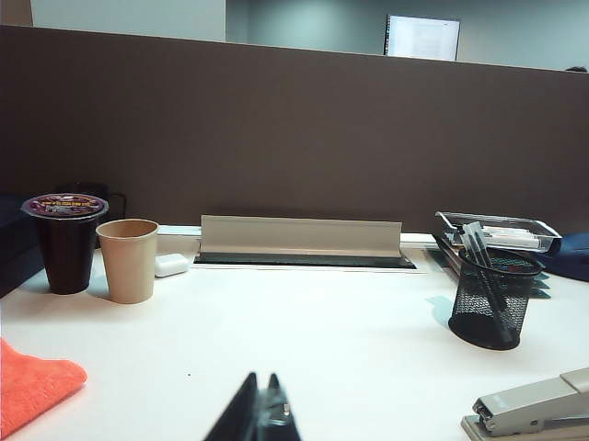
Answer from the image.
- the stapler @ (534, 408) side-to-side offset from the gripper axis: 0.198 m right.
- Wrist camera up/down from the gripper's centerline toward the stapler @ (534, 408): Down.
- the stapler @ (534, 408) forward separation from the gripper tips along the approach axis: 0.164 m.
